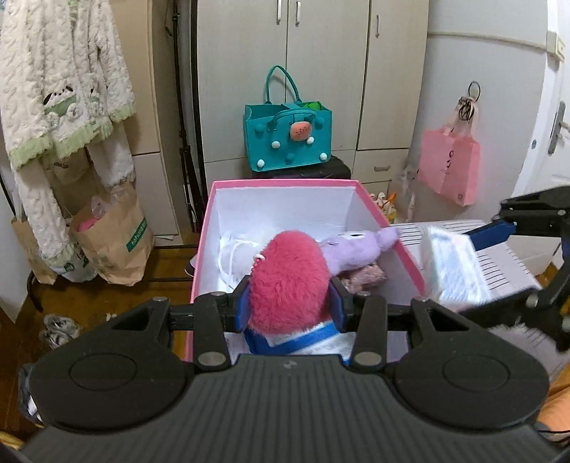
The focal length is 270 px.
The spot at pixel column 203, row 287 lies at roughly 230 mm from the camera.
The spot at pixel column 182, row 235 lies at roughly 1293 mm from the camera.
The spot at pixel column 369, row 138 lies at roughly 1166 mm from the camera.
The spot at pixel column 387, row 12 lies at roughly 816 mm from the camera.
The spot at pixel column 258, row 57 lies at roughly 828 mm from the camera.
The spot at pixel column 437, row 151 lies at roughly 990 mm from the camera.
